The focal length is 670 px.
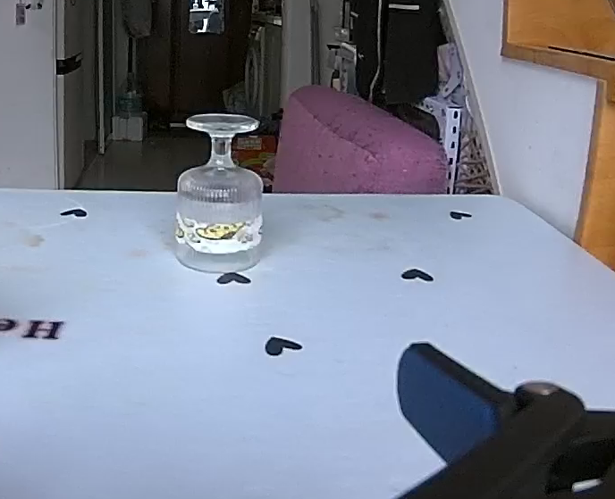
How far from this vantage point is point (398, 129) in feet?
3.52

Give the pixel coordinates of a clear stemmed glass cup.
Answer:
(220, 195)

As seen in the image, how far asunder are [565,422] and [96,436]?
0.958ft

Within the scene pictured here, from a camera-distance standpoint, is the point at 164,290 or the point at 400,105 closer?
the point at 164,290

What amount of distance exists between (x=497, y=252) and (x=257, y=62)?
11.513 ft

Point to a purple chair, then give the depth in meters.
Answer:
(354, 146), 1.051 meters

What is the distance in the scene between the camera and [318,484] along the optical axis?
0.31 meters

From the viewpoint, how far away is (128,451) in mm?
319

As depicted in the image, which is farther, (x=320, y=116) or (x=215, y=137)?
(x=320, y=116)

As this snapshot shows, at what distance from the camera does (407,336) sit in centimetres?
46.2

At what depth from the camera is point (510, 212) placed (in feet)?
2.47

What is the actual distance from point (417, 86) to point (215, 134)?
681mm

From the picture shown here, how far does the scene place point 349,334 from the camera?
0.46 meters

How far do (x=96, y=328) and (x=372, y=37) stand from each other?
981 mm

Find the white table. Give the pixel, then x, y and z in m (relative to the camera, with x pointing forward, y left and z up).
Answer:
(265, 423), at (0.357, 0.021, -0.095)

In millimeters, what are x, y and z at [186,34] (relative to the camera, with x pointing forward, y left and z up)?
(4555, 845, 1540)

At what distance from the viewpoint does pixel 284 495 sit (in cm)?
30.3

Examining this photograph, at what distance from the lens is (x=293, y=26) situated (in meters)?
2.76

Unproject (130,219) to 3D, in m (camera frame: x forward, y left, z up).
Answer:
(0.654, 0.176, 0.030)

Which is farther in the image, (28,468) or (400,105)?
(400,105)
